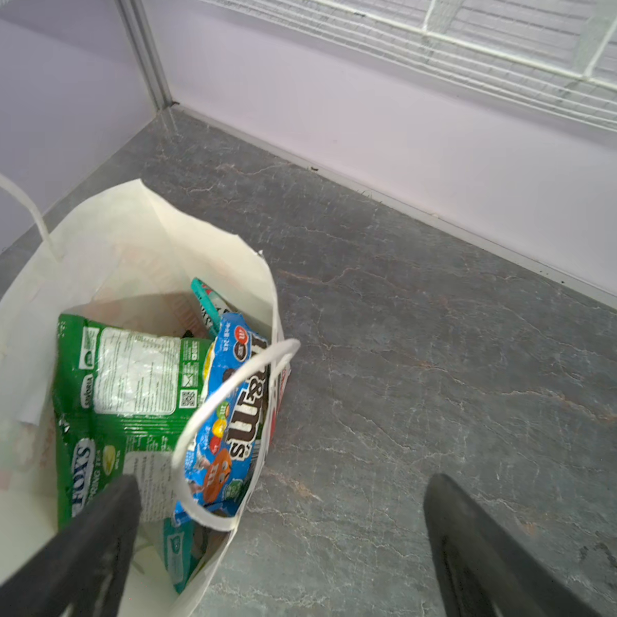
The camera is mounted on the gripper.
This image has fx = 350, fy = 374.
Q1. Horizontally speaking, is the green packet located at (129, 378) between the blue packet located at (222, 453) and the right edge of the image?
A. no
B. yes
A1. A

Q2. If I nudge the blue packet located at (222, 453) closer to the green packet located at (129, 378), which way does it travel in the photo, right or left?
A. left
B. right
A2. A

